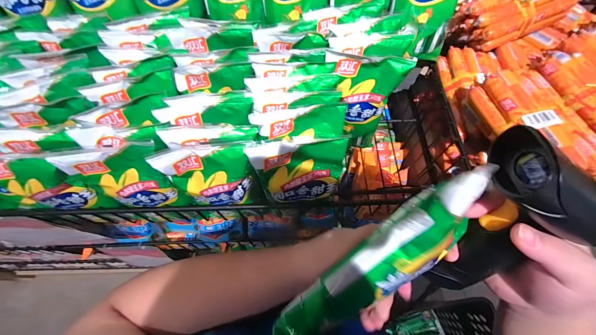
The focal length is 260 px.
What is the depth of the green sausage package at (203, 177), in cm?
31.3
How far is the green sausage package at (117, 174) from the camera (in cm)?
30.7
